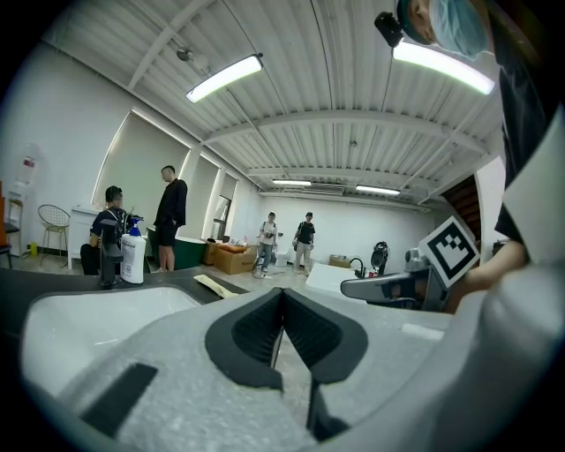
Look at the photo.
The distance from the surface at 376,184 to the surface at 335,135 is 2.238 m.
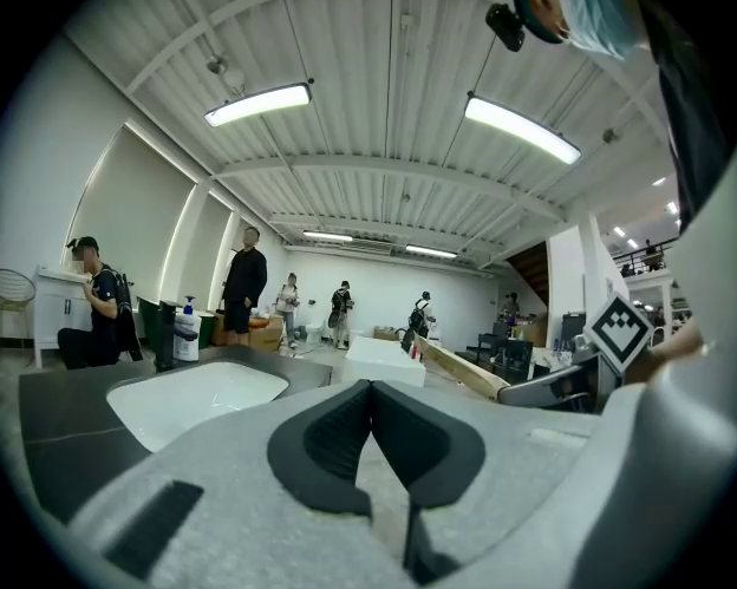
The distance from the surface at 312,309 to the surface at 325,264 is 1.352 m.
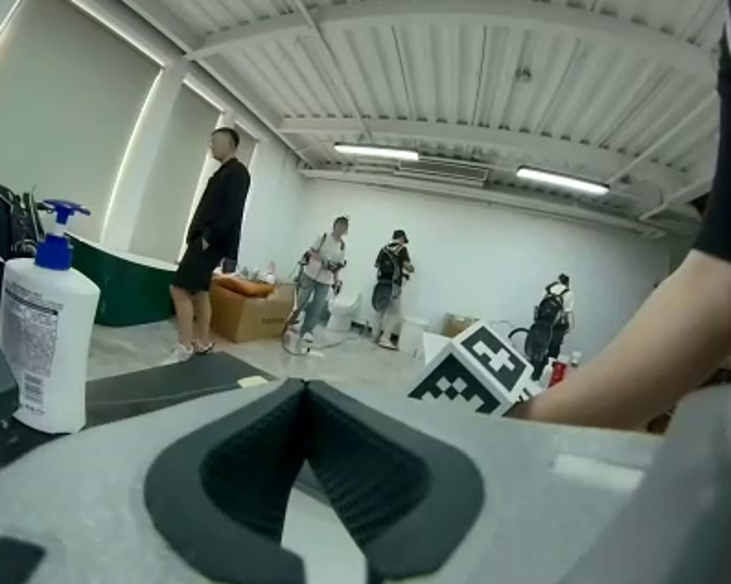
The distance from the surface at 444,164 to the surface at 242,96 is 3.003 m.
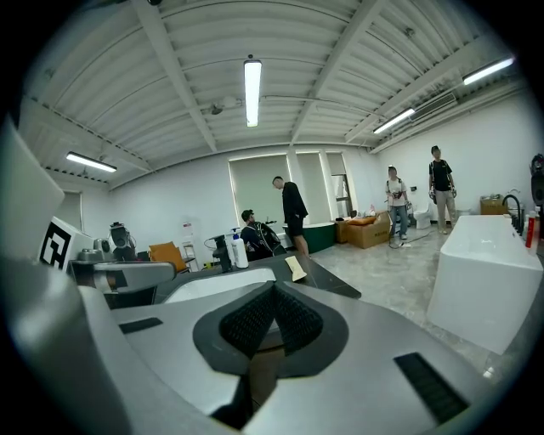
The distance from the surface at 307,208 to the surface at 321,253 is 1.314 m.
